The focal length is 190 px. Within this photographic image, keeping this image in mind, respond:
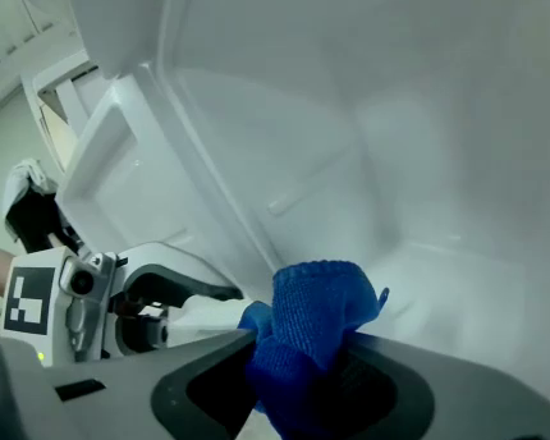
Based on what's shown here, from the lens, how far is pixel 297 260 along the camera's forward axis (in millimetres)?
201

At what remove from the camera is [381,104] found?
171 millimetres

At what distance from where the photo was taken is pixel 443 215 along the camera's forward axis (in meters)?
0.17

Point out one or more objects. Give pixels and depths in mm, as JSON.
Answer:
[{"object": "blue cloth", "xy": [315, 322], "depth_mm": 75}, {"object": "white inner wall", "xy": [415, 108], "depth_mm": 149}]

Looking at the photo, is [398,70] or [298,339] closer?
[298,339]

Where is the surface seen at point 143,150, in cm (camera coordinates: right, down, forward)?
(-11.7, -6.4, 15.3)

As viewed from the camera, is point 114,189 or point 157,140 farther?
point 114,189

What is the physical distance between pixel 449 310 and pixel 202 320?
367 mm

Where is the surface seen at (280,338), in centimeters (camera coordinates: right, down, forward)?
(0.2, 5.1, 7.4)

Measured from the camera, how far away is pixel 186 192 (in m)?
0.17

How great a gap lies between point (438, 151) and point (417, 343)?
0.19 meters

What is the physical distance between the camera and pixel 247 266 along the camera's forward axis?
203mm

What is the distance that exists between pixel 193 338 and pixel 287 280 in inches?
16.25

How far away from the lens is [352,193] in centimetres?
21.1

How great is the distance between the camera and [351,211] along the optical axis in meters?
0.21

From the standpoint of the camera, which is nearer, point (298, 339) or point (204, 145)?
point (298, 339)

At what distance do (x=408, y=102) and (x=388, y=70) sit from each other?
3.7cm

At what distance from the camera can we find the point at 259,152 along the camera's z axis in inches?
6.53
